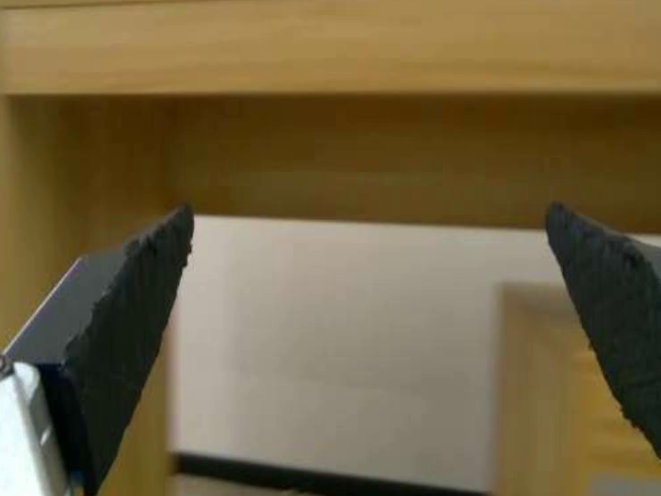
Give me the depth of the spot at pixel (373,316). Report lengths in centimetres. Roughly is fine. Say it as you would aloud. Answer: One hundred two centimetres.
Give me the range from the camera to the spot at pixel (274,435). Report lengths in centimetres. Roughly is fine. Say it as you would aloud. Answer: One hundred ten centimetres.
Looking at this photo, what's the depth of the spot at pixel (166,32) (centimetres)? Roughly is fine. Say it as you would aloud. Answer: Forty-five centimetres.
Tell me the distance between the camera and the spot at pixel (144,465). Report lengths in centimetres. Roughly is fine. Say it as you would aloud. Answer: Eighty-one centimetres.
